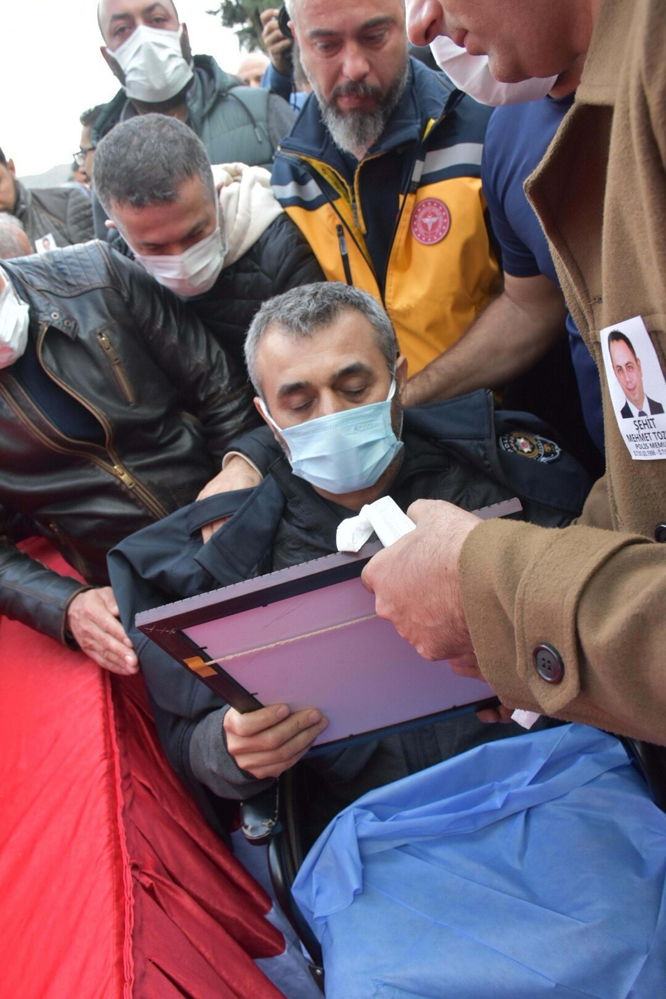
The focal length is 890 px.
1. In this picture, how far from the camera is the navy polo shirt? Answer in a sentence.
Along the camera's viewing axis, the navy polo shirt is 110.7 centimetres out.
2. Compute the norm of the vector from the white face mask seen at (342, 446) to the navy polo shirt seen at (523, 226). Answer in a sentence.
The actual distance between the white face mask seen at (342, 446) and the navy polo shirt seen at (523, 226) is close to 38.2 centimetres.
3. For this photo, is the man with short gray hair seen at (301, 518) or the zipper on jacket seen at (105, 423) closer to the camera? Answer in a sentence.
In this photo, of the man with short gray hair seen at (301, 518) and the zipper on jacket seen at (105, 423), the one closer to the camera is the man with short gray hair.
4. Of the white face mask seen at (342, 446) and the framed plaque, is the latter farther from the camera? (Y/N)
N.
